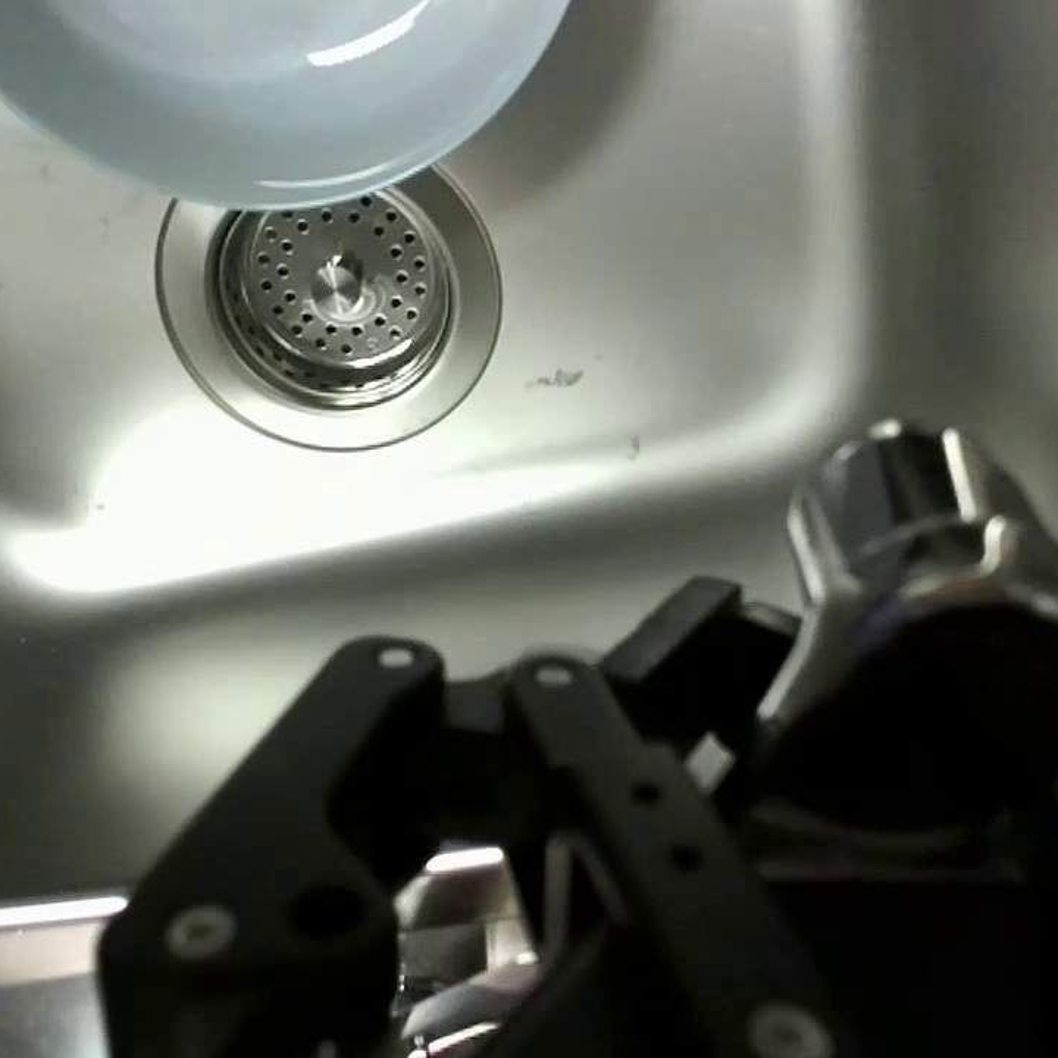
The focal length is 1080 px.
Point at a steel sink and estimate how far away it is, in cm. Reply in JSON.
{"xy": [692, 250], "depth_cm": 38.9}
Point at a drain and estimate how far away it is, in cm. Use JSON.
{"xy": [479, 296], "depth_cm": 39.7}
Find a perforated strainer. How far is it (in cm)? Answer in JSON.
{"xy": [338, 287], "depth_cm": 39.6}
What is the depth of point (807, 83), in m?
0.36
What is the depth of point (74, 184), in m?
0.38
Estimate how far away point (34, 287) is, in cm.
39.6
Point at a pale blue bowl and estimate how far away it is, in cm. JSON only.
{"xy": [252, 134], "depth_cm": 34.4}
